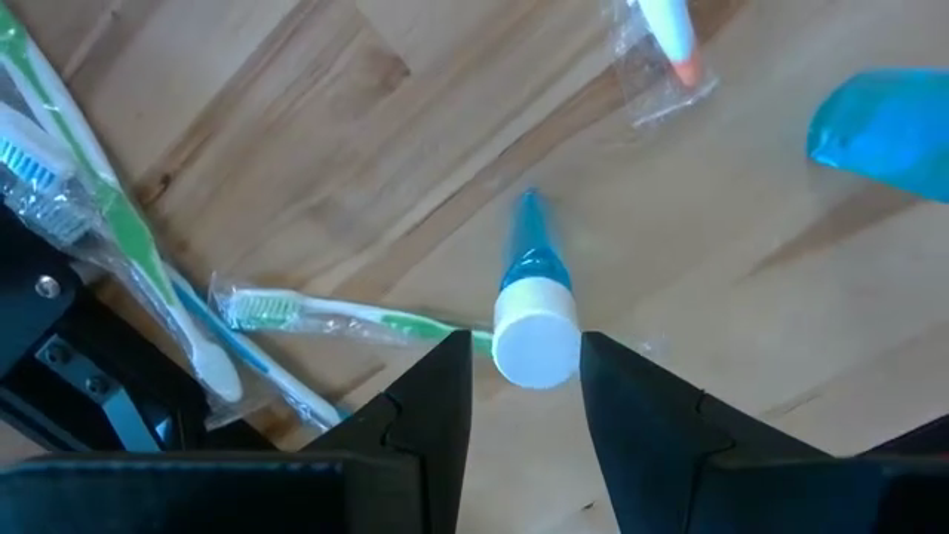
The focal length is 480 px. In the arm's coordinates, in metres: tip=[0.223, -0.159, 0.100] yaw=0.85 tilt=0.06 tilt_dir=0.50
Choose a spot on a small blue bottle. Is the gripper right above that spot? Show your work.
Small blue bottle: at (533, 316)
Where the gripper would land: (522, 354)
Gap right in the picture ≈ 0.002 m
Gap up in the picture ≈ 0.008 m
Picture right, in the arm's axes = (cos(yaw), sin(yaw)) = (cos(0.85), sin(0.85)) = (0.660, 0.751)
Picture up, in the arm's axes = (-sin(yaw), cos(yaw)) = (-0.751, 0.660)
Move = gap right × picture right + gap up × picture up = 0.002 × (0.660, 0.751) + 0.008 × (-0.751, 0.660) = (-0.005, 0.007) m
New position = tip + move = (0.223, -0.159) + (-0.005, 0.007) = (0.218, -0.152) m
Distance to move = √((-0.005)² + 0.007²) = 0.009 m
Lined up (within 0.02 m)? 0.009 < 0.02, so yes
